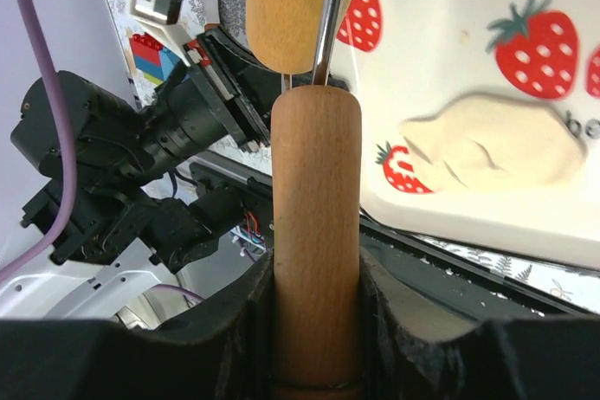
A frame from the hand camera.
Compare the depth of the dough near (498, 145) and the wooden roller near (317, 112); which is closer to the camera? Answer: the wooden roller
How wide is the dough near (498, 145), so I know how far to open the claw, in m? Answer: 0.073 m
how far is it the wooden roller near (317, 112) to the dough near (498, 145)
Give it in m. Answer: 0.212 m
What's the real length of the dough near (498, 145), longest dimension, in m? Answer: 0.124 m
